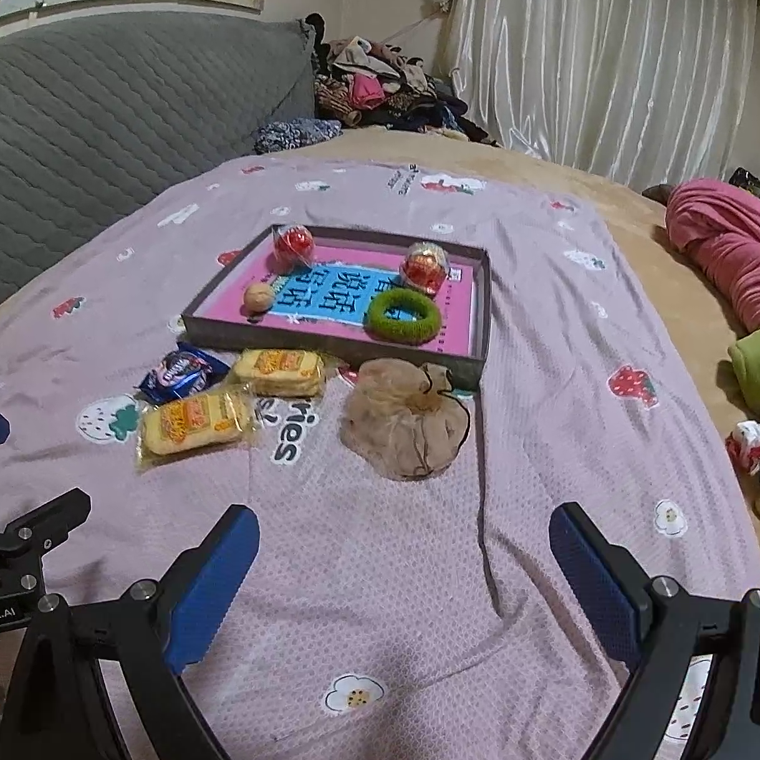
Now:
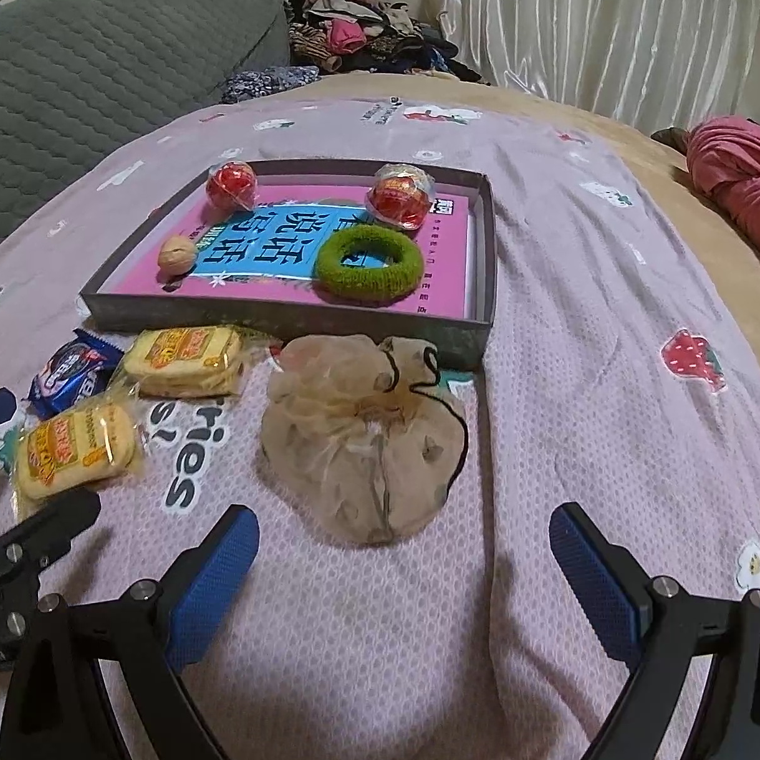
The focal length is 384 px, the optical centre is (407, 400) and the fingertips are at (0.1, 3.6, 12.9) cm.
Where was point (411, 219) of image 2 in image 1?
[432, 285]
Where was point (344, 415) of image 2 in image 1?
[400, 403]
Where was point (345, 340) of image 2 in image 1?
[401, 363]
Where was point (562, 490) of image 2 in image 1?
[527, 458]
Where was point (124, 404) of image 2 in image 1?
[239, 396]
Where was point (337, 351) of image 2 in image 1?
[395, 368]
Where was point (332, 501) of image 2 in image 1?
[393, 451]
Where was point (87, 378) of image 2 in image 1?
[201, 377]
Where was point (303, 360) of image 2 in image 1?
[375, 373]
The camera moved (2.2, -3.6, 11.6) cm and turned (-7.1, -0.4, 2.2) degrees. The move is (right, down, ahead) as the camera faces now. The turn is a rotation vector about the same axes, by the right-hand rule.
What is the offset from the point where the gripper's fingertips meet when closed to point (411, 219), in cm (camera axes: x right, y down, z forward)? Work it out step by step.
In image 1: (432, 285)
Lens distortion: too large to triangulate
Depth ≈ 27.3 cm
Right of the camera ≈ 0.3 cm
Down from the camera ≈ -14.0 cm
From the fingertips = (right, down, depth) − fingertips = (0.3, -14.0, 27.3) − (0.1, 3.6, 12.9) = (0.2, -17.6, 14.4) cm
Between the fingers? no
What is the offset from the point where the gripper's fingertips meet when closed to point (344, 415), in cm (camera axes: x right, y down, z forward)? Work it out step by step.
In image 1: (400, 403)
Lens distortion: small
Without the rotation = (400, 403) rotated by (7.1, 0.4, -2.2) degrees = (402, 355)
Shift in y = 355 − 415 = -60 px
Pixels from centre = 355 − 400 = -45 px
Depth = (focal length × move down − pixels from centre × move ahead) ÷ shift = (384 × (-3.6) − (-45) × 11.6) ÷ (-60) = (-1382.4 − (-522)) ÷ (-60) = -860.4 ÷ (-60) = 14.3 cm
Right of the camera = (x − centre x) × depth ÷ focal length = (344 − 407) × 14.3 ÷ 384 = -2.3 cm
Down from the camera = (y − centre y) × depth ÷ focal length = (415 − 400) × 14.3 ÷ 384 = 0.6 cm
From the fingertips = (right, down, depth) − fingertips = (-2.3, 0.6, 14.3) − (0.1, 3.6, 12.9) = (-2.4, -3.0, 1.4) cm
Between the fingers? no
